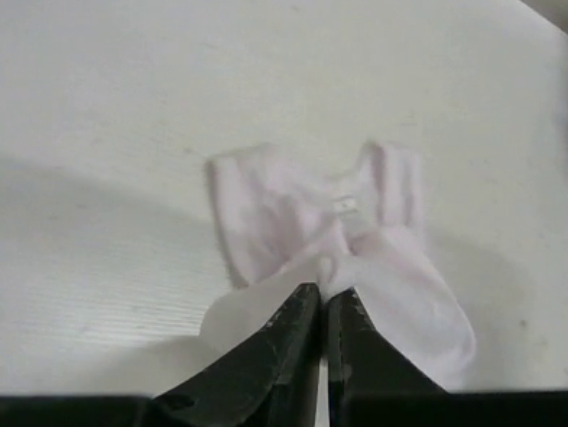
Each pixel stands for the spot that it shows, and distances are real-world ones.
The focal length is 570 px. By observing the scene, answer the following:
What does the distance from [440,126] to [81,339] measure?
14.26 inches

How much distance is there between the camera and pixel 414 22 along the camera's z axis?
0.55 metres

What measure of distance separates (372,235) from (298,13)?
0.19 meters

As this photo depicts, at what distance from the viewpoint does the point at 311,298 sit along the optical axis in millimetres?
130

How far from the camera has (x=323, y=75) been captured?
0.46 metres

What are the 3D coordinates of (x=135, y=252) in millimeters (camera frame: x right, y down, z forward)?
(-84, 23, 330)

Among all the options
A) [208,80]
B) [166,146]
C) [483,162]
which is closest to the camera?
[166,146]

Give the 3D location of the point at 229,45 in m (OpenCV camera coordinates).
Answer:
(-0.039, -0.121, 0.417)

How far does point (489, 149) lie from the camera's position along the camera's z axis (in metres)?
0.55

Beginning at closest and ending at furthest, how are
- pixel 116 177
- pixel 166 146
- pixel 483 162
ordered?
pixel 116 177 < pixel 166 146 < pixel 483 162

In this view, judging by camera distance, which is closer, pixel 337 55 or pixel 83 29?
pixel 83 29

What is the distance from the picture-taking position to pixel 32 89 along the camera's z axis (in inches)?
13.10

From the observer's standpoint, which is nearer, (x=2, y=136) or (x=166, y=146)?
(x=2, y=136)

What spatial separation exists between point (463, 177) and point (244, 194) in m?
0.23

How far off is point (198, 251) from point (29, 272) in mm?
93

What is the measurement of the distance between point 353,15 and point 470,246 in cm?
23.1

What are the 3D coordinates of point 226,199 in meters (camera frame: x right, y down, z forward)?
(-0.037, -0.009, 0.373)

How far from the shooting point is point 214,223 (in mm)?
362

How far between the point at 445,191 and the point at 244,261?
8.56 inches

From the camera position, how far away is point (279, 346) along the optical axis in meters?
0.10

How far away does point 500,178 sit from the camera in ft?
1.78

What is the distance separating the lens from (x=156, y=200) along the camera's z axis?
1.142ft

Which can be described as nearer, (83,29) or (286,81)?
(83,29)
